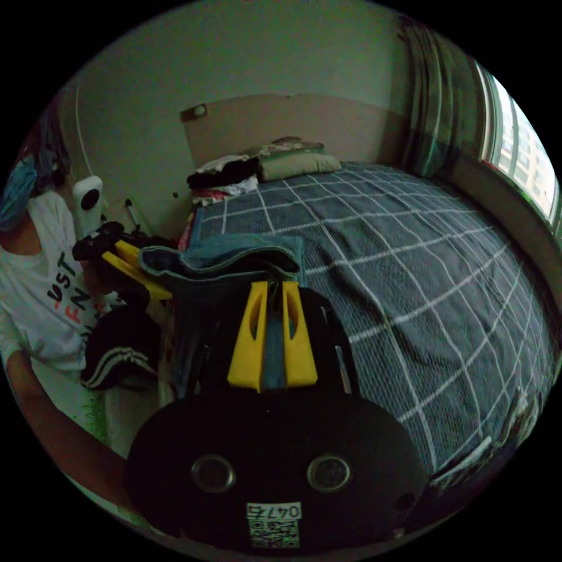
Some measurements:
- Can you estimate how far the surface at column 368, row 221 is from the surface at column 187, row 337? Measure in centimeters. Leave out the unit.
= 64.5
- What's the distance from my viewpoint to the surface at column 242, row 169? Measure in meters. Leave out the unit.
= 0.662
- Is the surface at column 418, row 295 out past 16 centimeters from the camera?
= yes
